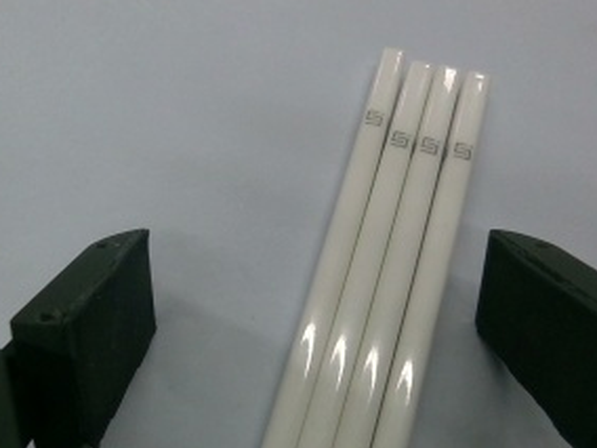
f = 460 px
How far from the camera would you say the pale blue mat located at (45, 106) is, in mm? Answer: 131 millimetres
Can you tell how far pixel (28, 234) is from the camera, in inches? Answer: 4.4 inches
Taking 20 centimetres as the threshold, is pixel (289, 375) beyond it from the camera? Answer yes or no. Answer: No
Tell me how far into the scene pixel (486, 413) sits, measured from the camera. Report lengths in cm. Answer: 9.6 centimetres
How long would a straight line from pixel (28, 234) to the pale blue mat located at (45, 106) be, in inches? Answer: 1.7 inches
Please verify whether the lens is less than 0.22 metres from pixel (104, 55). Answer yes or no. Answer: Yes
